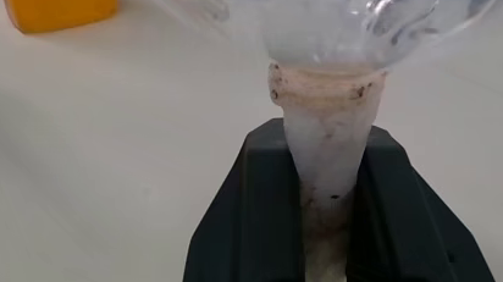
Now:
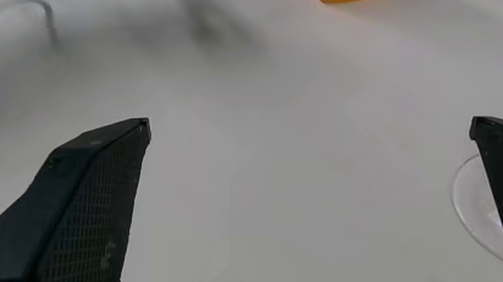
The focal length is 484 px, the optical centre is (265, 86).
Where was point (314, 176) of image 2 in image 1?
out of view
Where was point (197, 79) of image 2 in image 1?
out of view
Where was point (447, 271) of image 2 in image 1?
out of view
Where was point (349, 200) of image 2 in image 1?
out of view
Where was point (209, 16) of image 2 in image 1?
out of view
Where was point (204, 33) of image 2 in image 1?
out of view
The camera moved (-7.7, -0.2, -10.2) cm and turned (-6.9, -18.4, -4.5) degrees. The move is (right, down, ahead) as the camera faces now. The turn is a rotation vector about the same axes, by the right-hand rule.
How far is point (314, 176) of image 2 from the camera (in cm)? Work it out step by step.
Match in image 1: out of view, so can't triangulate
Depth ≈ 23.2 cm
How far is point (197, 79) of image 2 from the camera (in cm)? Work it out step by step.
Match in image 1: out of view, so can't triangulate
Depth ≈ 29.7 cm
